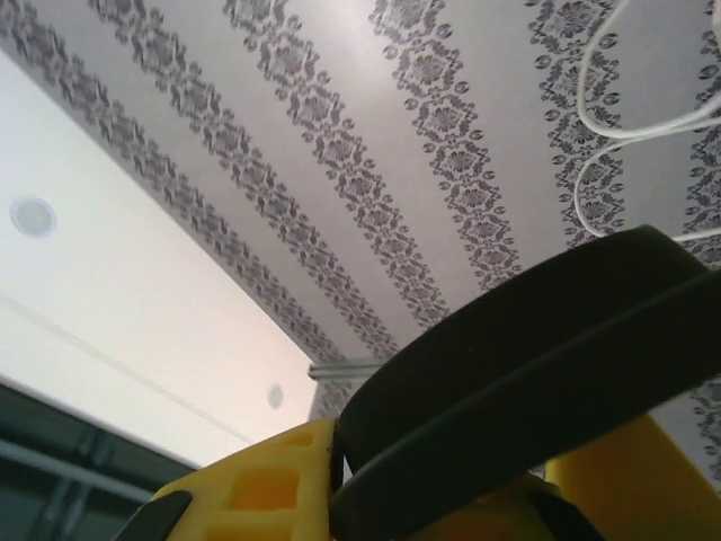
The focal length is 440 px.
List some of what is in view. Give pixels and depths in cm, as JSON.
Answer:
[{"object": "round black lid", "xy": [530, 372], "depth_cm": 4.8}]

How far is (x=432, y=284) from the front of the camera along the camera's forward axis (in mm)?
731

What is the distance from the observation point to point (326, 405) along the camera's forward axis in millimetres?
987

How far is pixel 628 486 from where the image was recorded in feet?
0.26

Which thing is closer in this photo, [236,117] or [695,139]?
[695,139]

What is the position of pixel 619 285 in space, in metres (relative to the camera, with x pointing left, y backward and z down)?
(-0.032, -0.054, 0.001)

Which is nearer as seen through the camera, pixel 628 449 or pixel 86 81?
pixel 628 449

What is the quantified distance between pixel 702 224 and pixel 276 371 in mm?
764

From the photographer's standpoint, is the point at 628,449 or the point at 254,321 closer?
the point at 628,449

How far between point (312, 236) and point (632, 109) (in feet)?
1.46

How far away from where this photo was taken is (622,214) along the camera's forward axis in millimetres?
548

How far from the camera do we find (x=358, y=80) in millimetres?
480

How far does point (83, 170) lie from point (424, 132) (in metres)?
0.48

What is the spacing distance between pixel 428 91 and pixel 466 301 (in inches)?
14.87

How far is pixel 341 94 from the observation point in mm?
498

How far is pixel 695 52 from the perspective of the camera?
15.47 inches

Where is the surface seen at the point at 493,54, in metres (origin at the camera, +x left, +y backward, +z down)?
(-0.130, -0.429, -0.215)

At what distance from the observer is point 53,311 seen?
585 mm
